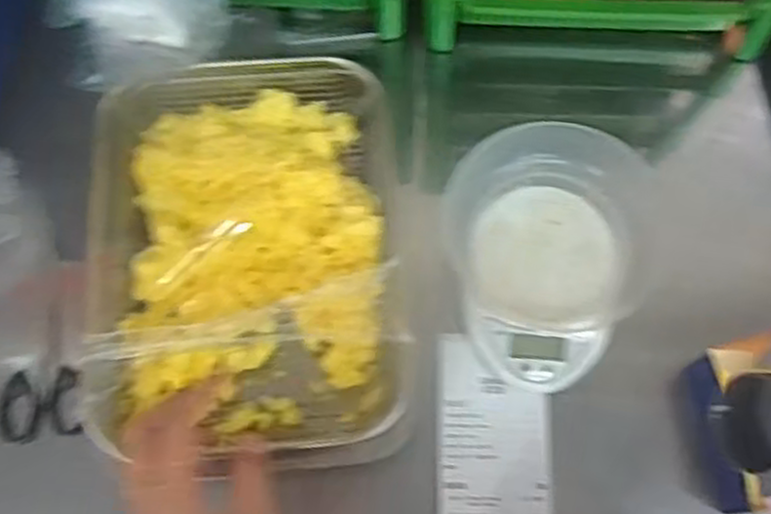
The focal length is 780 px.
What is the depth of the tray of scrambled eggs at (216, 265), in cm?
56.2
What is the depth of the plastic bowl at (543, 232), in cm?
57.8
